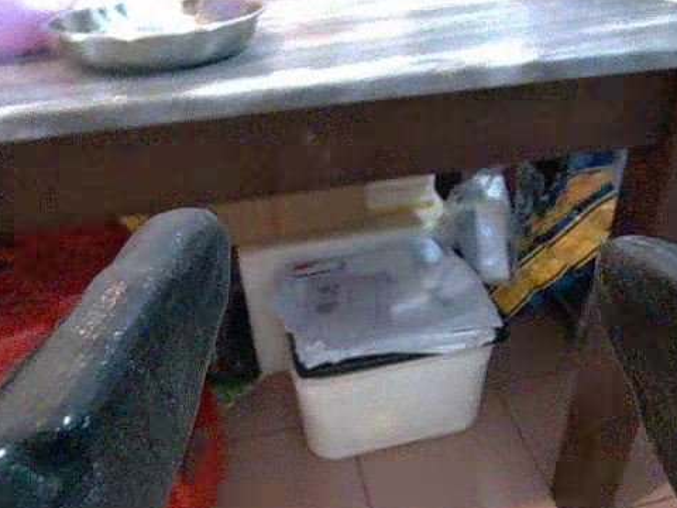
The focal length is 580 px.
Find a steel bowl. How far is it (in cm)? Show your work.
Location: (200, 33)
Edges: (55, 41), (254, 26)
Apparent span = √((254 - 55)² + (41 - 26)²) = 200 px
True span ≈ 13.3 cm
Depth = focal length × true span / apparent span = 580 × 13.3 / 200 = 38.6 cm
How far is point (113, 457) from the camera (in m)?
0.061
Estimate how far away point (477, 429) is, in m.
0.990
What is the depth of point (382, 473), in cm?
92.3
